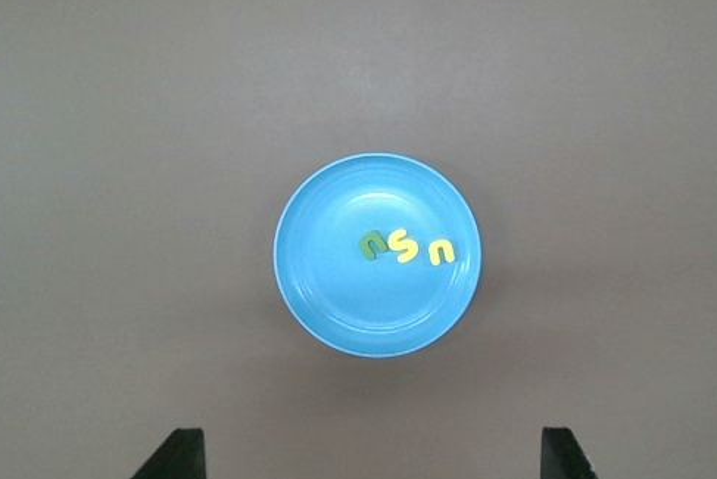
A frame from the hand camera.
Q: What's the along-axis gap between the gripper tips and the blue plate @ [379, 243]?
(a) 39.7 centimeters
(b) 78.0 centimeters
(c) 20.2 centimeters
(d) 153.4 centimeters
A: (a) 39.7 centimeters
